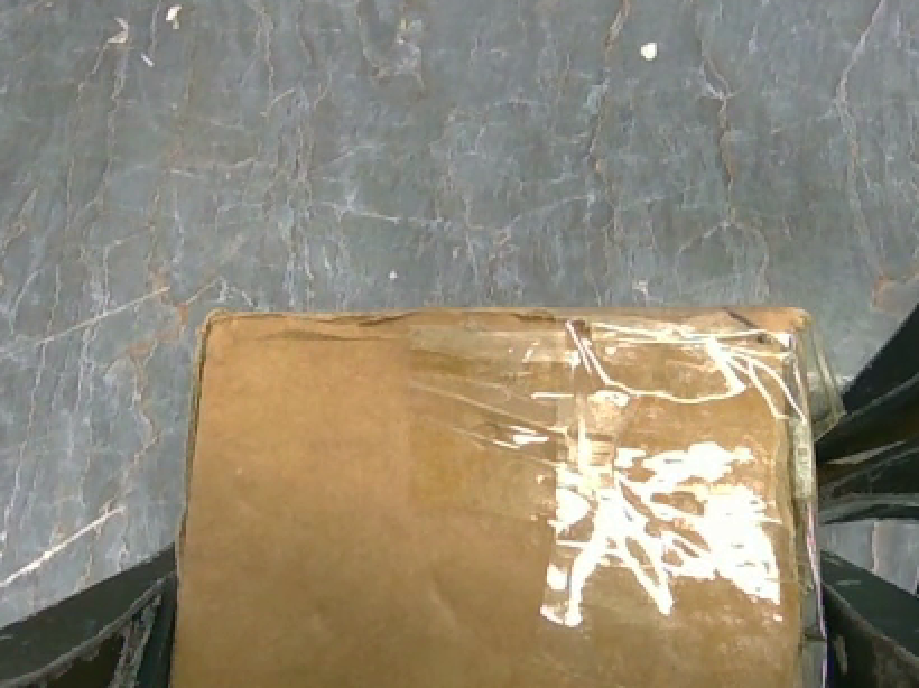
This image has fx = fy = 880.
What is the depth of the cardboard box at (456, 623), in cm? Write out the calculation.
True span ~ 6.9 cm
Endpoints: (178, 623), (819, 623)
Span in the image = 819 - 178 = 641 px
Depth = focal length * true span / span in the image = 880 * 6.9 / 641 = 9.5 cm
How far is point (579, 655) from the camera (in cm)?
9.3
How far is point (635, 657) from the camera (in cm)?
9.3
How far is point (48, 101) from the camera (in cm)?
37.4
